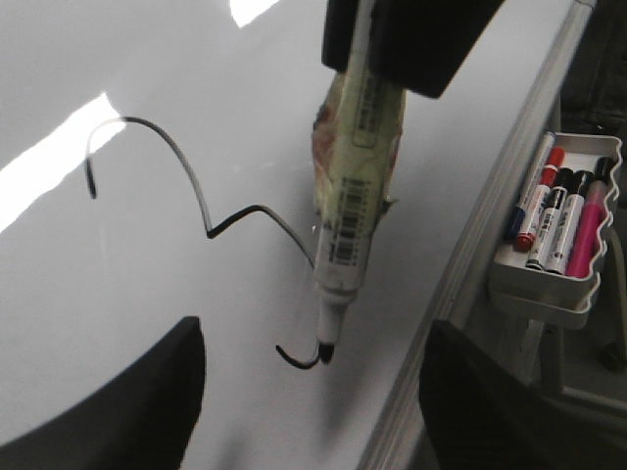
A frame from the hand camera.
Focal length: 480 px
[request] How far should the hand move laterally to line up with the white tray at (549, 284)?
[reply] 8.0 inches right
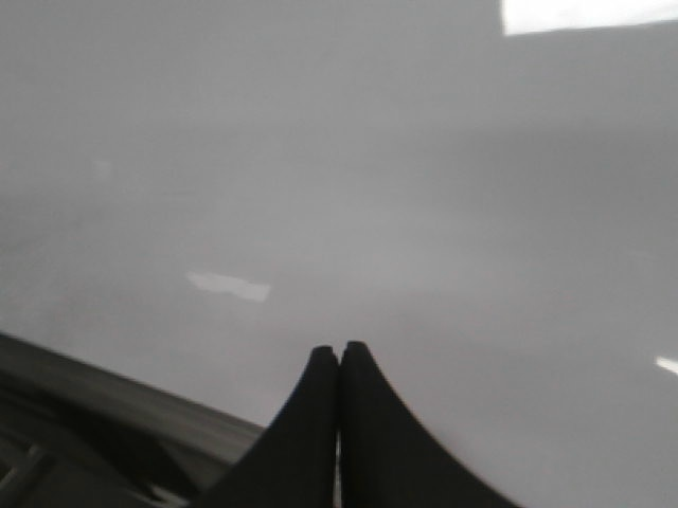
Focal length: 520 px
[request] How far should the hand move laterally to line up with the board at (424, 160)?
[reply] 1.2 inches right
